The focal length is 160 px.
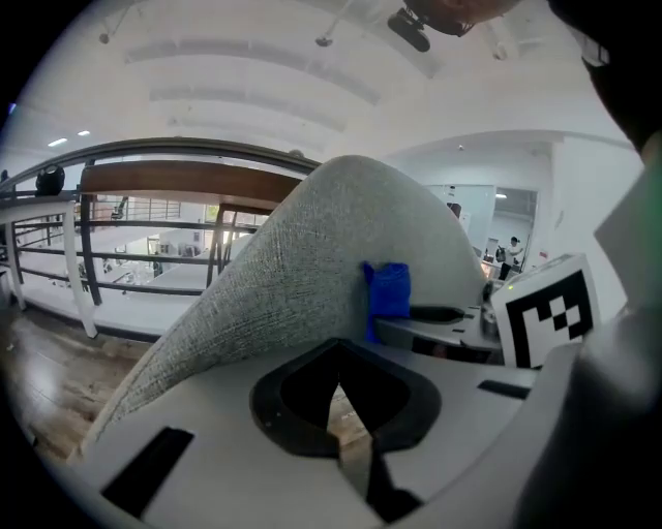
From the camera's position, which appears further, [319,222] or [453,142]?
[453,142]

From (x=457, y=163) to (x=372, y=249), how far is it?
4608 mm

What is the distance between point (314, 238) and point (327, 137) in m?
5.757

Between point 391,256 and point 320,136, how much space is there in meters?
5.749

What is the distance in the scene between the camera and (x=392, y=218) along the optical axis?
0.158 meters

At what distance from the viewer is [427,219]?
18.7 cm

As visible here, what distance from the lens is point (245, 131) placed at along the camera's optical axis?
3736 millimetres

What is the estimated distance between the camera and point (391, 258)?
155 mm

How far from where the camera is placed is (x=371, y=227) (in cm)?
14.3

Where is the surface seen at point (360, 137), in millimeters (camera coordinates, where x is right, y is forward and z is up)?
(622, 3165, 3032)

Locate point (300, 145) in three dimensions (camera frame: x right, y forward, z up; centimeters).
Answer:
(-120.6, 469.5, 417.3)

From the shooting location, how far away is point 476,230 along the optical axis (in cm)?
269.2

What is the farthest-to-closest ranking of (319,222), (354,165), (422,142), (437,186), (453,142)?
(437,186) → (422,142) → (453,142) → (354,165) → (319,222)

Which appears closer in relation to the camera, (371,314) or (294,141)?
(371,314)

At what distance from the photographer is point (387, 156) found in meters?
2.535

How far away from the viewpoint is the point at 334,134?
13.288 ft

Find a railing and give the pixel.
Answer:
(103, 228)

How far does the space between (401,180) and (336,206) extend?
115 millimetres
